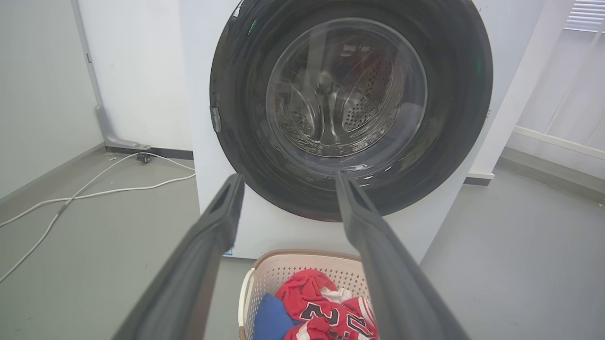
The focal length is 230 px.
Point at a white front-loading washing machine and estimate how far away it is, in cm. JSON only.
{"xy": [339, 85], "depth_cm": 46.1}
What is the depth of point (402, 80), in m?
0.439
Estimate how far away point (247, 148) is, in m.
0.458
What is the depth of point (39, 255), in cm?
62.8
